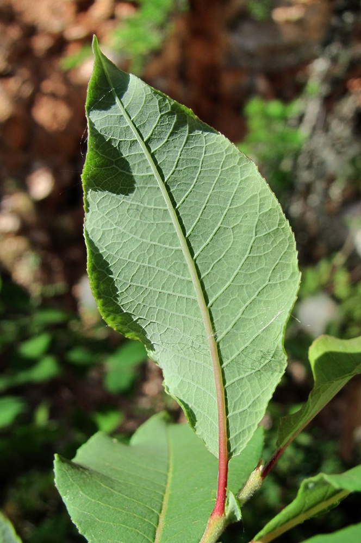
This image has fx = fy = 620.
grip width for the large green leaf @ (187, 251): 3.6 centimeters
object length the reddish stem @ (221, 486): 1.4 centimeters
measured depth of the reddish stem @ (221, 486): 10.8 centimeters
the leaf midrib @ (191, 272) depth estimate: 11.0 centimeters
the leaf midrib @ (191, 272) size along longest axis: 7.6 centimeters
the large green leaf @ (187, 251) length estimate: 7.4 centimeters
